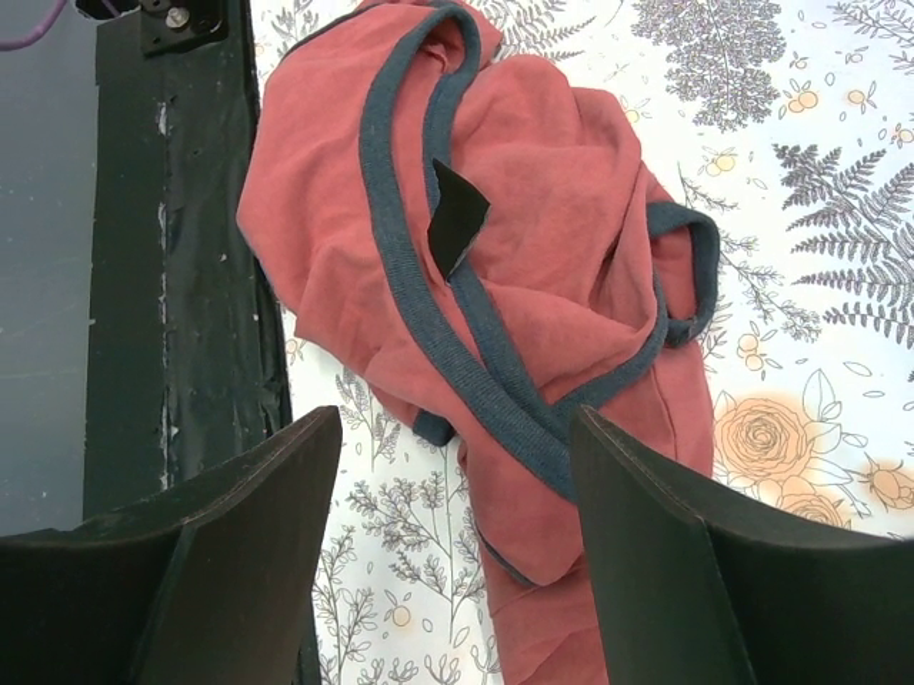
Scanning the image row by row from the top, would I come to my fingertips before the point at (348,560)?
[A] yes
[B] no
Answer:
[A]
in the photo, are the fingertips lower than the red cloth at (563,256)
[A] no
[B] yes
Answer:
[B]
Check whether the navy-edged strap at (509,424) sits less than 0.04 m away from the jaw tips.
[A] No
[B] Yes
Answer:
[A]
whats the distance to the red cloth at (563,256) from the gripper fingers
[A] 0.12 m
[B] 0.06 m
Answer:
[A]
